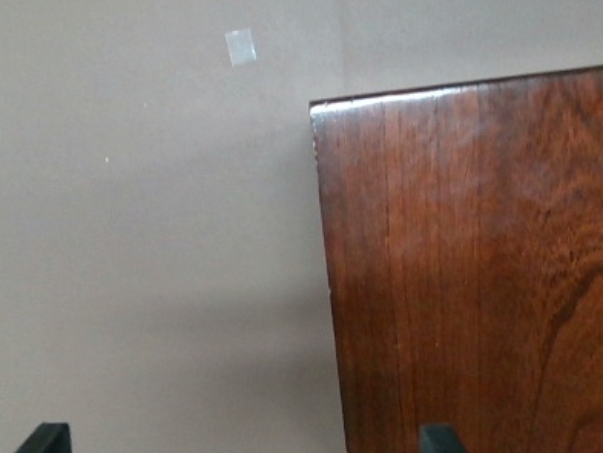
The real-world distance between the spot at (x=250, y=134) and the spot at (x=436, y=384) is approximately 11.5 inches.
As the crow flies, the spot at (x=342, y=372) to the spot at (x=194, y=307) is 9.7 inches.
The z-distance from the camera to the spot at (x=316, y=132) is 13.6 inches.
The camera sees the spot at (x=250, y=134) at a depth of 21.8 inches.
